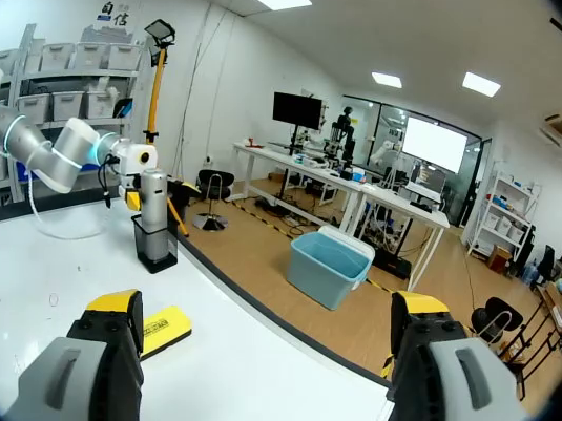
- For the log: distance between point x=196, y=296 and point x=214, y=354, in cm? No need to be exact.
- Around 13 cm.
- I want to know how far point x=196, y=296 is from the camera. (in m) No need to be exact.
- 0.36 m.
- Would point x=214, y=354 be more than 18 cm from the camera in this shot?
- Yep.
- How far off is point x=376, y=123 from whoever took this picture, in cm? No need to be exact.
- It's 501 cm away.
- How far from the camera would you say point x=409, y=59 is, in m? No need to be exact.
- Roughly 2.44 m from the viewpoint.
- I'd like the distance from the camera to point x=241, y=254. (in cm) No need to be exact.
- Point x=241, y=254 sits about 182 cm away.
